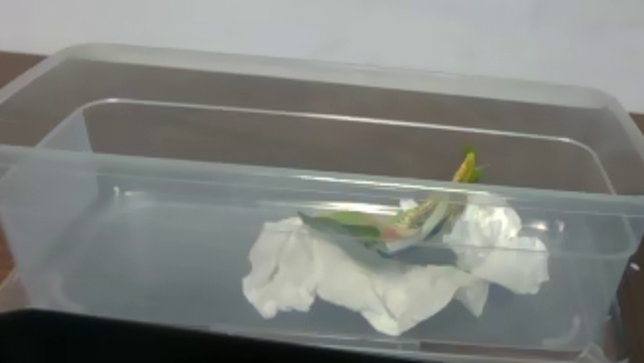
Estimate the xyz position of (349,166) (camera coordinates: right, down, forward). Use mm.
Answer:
(19, -9, 406)

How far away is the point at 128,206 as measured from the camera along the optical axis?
295 mm

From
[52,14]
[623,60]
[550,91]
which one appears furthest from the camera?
[52,14]

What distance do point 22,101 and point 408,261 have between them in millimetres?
208

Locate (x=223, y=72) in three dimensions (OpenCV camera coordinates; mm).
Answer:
(-57, -65, 393)

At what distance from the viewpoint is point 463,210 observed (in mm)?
269

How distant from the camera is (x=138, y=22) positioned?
2.132 feet

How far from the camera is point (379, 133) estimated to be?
1.291ft

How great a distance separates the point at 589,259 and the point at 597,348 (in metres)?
0.069

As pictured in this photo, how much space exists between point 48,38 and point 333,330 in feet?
1.618

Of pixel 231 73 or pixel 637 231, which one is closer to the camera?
pixel 637 231

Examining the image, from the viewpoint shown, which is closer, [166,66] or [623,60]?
[166,66]

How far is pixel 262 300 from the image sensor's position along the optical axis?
324mm

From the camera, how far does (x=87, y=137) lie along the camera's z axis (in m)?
0.396

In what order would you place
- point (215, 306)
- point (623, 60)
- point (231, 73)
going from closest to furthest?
point (215, 306) < point (231, 73) < point (623, 60)

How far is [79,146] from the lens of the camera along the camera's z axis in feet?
1.272

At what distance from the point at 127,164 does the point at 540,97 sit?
0.234 meters

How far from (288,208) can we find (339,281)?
0.181ft

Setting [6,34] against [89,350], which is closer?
[89,350]

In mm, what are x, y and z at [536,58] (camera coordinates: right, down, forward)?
(204, -117, 586)

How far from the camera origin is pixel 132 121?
1.329ft

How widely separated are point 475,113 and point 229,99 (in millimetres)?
149

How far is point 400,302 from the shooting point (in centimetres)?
31.5
